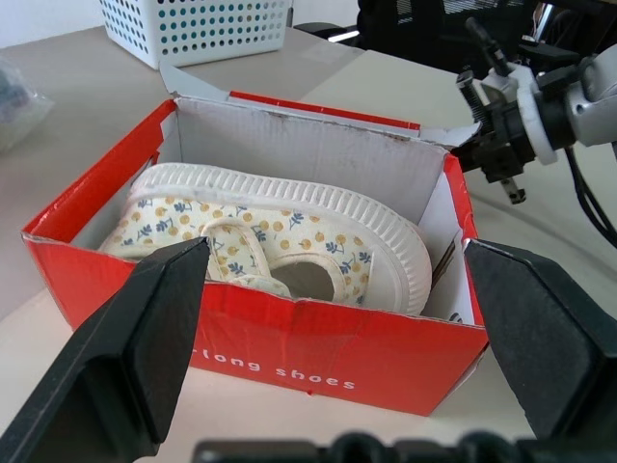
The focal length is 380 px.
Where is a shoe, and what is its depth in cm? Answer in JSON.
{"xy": [331, 243], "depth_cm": 18.9}
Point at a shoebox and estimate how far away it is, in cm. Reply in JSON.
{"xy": [399, 362], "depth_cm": 16.2}
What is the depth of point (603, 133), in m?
0.237
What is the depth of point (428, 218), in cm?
26.1
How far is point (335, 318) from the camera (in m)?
0.147
